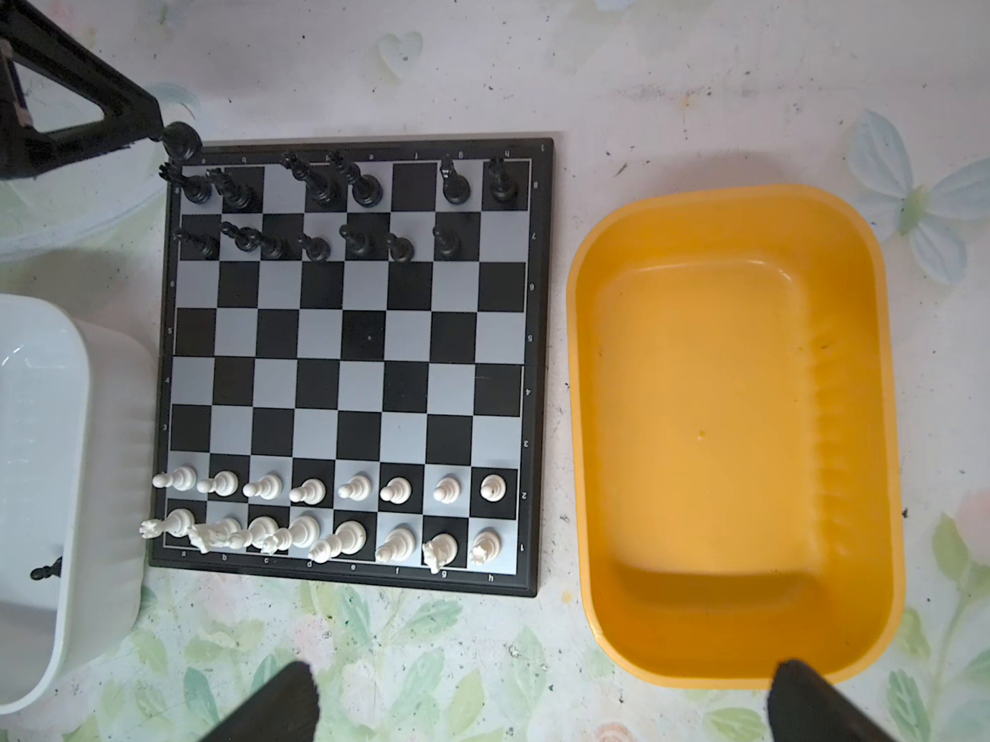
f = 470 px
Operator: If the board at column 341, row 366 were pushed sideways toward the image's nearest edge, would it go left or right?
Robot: left
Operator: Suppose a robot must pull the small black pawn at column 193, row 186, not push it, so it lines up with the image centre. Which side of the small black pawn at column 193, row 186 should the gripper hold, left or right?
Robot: right
